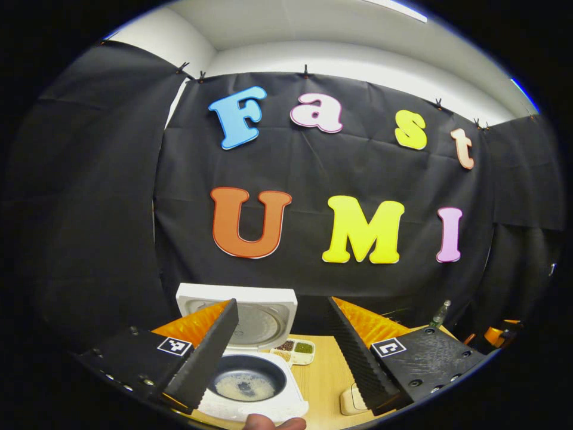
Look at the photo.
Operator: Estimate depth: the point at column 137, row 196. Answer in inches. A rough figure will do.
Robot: I'd estimate 22 inches.
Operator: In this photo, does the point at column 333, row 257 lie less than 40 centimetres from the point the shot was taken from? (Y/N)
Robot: N
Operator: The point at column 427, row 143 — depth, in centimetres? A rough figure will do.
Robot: Maybe 66 centimetres.
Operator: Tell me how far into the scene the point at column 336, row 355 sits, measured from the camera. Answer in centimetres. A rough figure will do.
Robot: Roughly 48 centimetres.
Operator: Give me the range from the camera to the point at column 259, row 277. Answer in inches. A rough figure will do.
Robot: Around 28 inches.
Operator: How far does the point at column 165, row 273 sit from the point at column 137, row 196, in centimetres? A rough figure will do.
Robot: Around 39 centimetres, point to point.
